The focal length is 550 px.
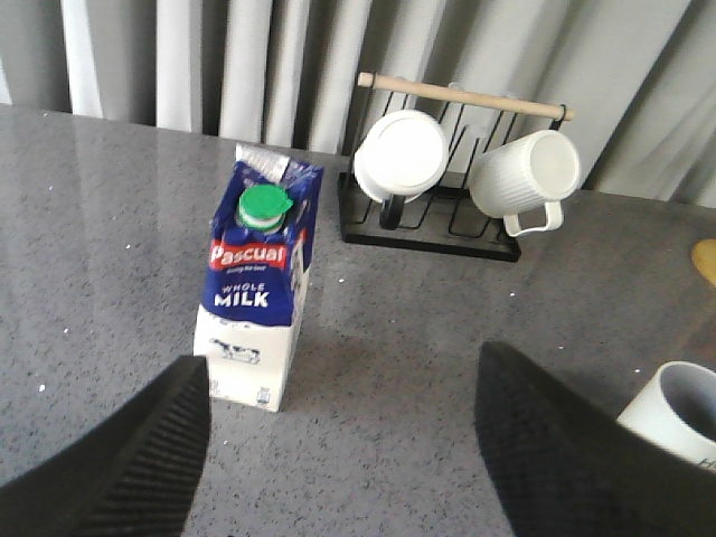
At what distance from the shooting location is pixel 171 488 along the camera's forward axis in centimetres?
8.9

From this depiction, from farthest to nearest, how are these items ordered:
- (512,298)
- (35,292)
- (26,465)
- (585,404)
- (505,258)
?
(505,258) > (512,298) > (35,292) > (26,465) > (585,404)

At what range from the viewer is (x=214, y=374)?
0.438m

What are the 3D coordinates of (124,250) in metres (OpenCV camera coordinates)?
(-0.242, 0.007, 0.570)

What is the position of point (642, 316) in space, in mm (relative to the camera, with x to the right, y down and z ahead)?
(341, 87, 664)

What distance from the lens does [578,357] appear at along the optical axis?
590 millimetres

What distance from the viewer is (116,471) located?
7.2cm

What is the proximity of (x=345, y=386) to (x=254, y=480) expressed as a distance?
116mm

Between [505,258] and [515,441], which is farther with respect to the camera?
[505,258]

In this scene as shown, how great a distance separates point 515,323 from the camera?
1.999 ft

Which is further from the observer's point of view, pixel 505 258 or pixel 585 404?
pixel 505 258

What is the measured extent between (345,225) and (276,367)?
0.273 metres

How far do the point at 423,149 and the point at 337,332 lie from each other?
0.674 ft

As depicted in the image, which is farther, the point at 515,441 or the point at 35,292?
the point at 35,292

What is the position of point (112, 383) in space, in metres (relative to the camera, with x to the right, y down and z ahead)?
(-0.202, 0.114, 0.453)

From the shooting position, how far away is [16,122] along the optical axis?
69.2 centimetres

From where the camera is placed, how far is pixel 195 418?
100 mm

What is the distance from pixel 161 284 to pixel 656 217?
2.366 ft

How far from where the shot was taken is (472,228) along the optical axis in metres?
0.722

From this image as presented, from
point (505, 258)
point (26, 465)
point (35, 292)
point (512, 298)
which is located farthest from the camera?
point (505, 258)

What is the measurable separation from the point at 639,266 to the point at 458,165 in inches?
10.93

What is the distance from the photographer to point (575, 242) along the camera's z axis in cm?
75.7

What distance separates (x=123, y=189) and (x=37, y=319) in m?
0.204
